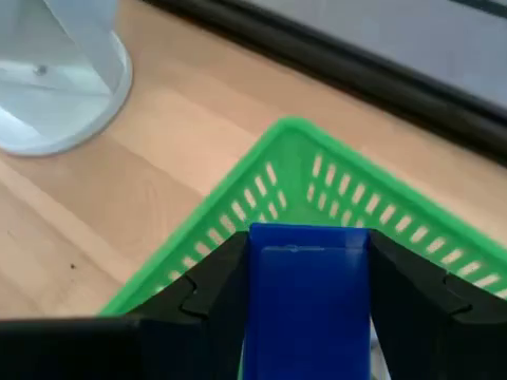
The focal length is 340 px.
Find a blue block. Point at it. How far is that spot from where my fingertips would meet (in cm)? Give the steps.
Where the fingertips would meet: at (309, 246), depth ≈ 10.9 cm
Blue block: at (308, 284), depth ≈ 9.0 cm
Forward = object depth − fingertip depth = 9.0 − 10.9 = -1.9 cm
Right of the fingertips ≈ -0.2 cm
Down from the fingertips ≈ 0.7 cm
Distance = √(forward² + right² + down²) = √((-1.9)² + (-0.2)² + 0.7²) = 2.0 cm
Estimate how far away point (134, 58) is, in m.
0.230
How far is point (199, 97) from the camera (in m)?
0.215
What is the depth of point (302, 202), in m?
0.170
